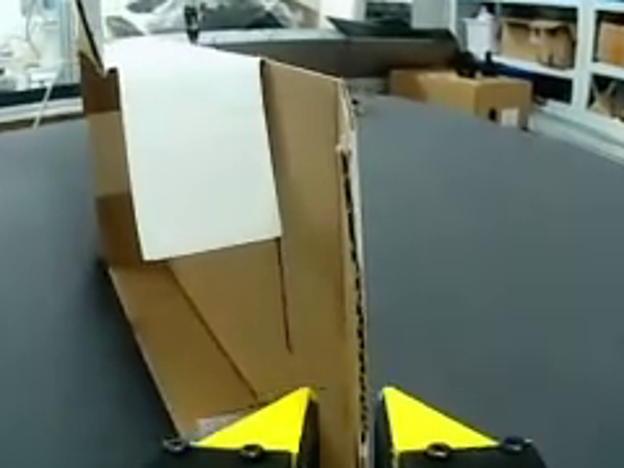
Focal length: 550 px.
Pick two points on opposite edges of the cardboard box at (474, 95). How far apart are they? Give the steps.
True size ≈ 61.7 cm
Opposite edges: (392, 82), (530, 105)
Size in the image = √((530 - 392)² + (105 - 82)²) = 140 px
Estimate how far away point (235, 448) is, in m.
0.086
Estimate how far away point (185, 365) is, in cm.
23.3
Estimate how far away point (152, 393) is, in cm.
21.5
